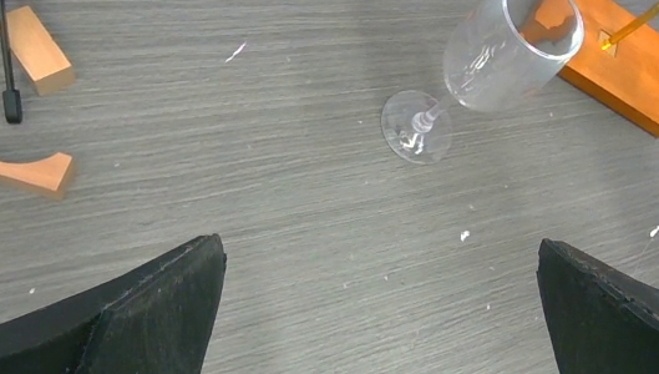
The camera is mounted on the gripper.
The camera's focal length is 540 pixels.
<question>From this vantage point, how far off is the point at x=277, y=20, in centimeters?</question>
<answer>about 45.9 centimeters</answer>
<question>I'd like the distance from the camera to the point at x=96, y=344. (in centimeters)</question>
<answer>about 9.0 centimeters</answer>
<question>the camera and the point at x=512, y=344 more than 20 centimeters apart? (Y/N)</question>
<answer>Y</answer>
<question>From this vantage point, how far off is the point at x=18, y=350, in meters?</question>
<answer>about 0.077 meters</answer>
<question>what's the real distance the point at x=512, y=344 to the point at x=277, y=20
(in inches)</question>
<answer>about 13.3 inches</answer>
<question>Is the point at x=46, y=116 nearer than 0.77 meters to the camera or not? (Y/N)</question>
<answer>Y</answer>
